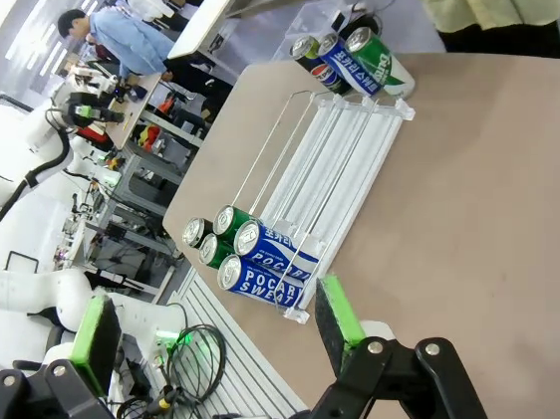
Before the grasp: does the blue can @ column 259, row 245 fit within a 7 centimetres grip aperture? Format: JSON -> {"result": true}
